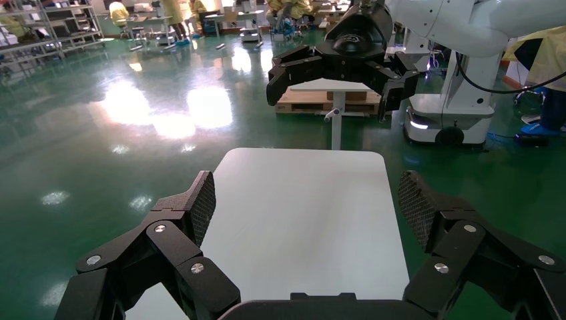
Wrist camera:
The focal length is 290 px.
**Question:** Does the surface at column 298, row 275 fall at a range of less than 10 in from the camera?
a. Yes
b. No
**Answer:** b

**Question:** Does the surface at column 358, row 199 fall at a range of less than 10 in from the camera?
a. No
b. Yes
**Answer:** a

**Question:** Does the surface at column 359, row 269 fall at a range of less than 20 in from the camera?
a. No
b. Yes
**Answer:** a

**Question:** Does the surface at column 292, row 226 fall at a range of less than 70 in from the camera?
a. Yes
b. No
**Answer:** a

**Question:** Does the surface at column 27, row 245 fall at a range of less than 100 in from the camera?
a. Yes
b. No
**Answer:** a

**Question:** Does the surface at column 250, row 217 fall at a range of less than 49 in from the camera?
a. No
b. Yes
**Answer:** b

